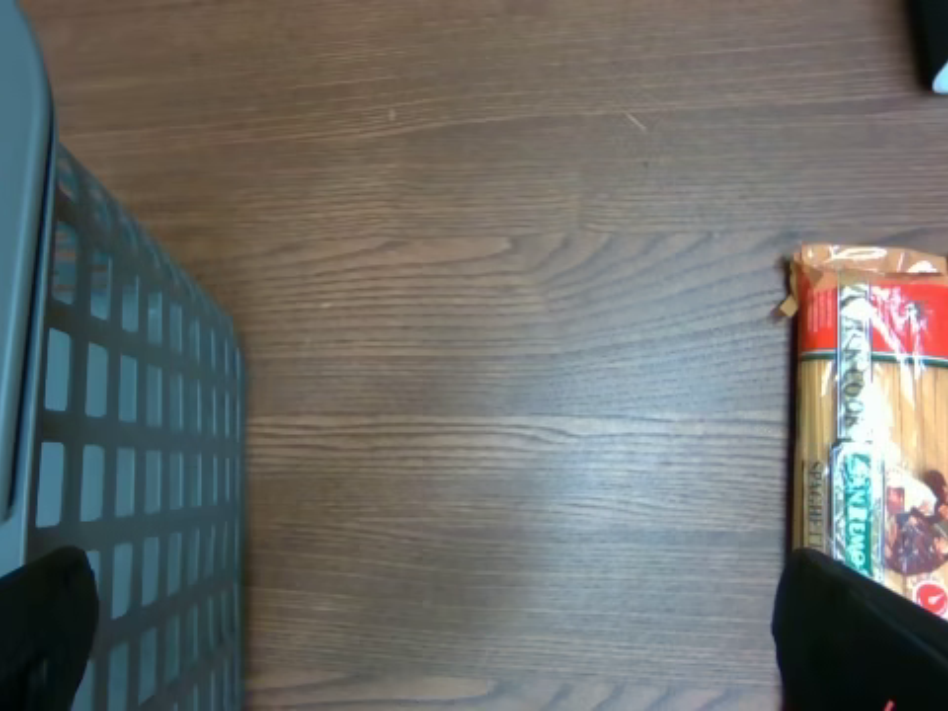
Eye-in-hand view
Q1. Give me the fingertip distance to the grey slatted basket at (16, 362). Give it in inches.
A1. 4.8

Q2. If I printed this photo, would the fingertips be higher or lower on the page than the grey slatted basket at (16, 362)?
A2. lower

